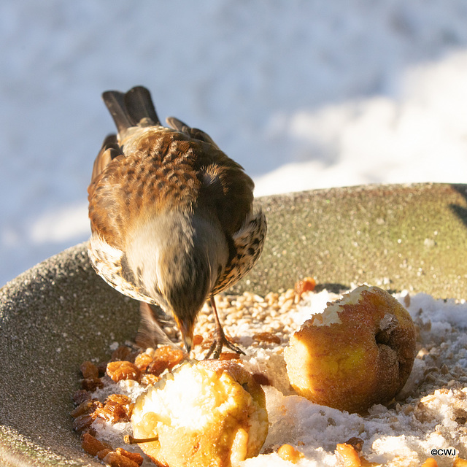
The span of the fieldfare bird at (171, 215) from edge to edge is 9 centimetres.
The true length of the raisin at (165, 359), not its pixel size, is 2 centimetres.
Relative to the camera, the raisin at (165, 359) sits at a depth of 42 centimetres.
